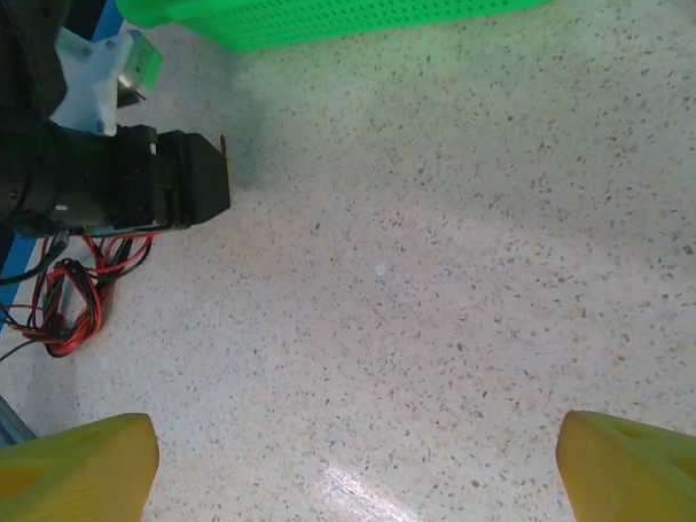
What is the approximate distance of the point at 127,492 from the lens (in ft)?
0.273

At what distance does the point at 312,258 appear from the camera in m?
0.328

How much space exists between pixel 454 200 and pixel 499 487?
0.166 meters

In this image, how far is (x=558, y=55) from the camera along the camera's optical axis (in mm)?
270

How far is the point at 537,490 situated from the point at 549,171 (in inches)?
6.82

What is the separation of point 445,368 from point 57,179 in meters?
0.234

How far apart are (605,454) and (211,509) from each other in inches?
12.72

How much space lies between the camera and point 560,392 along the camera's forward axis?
0.757ft

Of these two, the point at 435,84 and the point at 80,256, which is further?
the point at 80,256

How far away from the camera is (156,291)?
0.407 m

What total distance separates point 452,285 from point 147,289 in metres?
0.287

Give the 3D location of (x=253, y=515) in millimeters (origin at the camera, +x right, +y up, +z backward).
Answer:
(-65, -176, -305)

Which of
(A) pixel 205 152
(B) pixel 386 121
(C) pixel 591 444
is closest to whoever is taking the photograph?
(C) pixel 591 444

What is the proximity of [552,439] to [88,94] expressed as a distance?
1.058ft

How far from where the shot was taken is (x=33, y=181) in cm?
21.9

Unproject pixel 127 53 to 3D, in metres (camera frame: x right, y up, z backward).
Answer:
(-0.137, 0.129, -0.280)

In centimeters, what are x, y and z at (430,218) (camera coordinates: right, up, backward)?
(5.3, 2.7, -28.9)

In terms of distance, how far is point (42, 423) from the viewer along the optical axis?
1.482 ft

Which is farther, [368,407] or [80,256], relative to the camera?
[80,256]

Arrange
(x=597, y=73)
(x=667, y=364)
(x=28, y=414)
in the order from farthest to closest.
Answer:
(x=28, y=414) > (x=597, y=73) > (x=667, y=364)

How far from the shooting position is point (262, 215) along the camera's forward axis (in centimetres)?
36.3

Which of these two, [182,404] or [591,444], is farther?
[182,404]

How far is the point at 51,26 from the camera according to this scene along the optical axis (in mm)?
188
